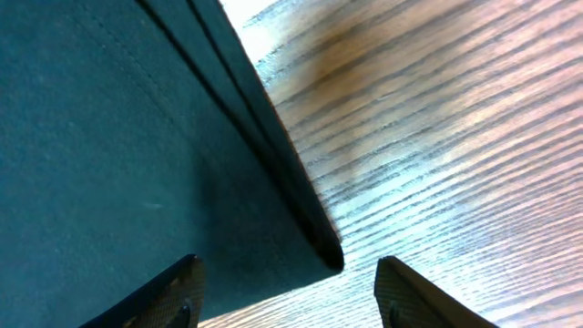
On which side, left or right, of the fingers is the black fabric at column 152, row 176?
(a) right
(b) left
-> b
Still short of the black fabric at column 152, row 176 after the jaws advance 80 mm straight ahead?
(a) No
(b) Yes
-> a
